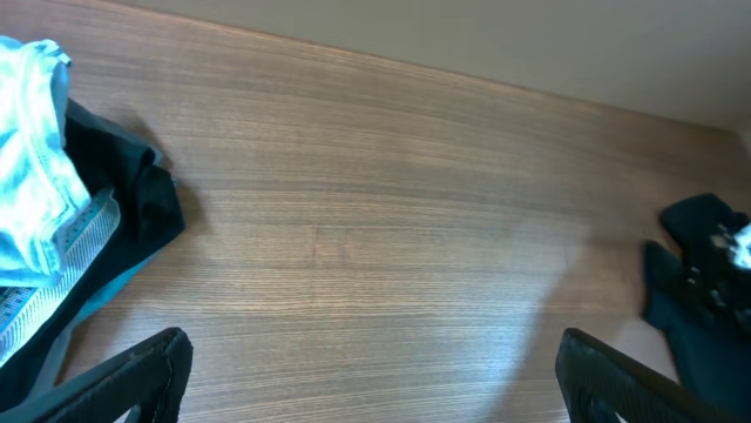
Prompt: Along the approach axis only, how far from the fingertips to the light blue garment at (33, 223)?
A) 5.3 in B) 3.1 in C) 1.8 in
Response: A

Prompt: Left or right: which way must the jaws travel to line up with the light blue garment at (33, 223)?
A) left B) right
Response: A

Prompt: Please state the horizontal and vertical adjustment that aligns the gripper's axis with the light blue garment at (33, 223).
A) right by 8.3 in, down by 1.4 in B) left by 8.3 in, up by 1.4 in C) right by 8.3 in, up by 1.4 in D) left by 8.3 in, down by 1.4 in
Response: D

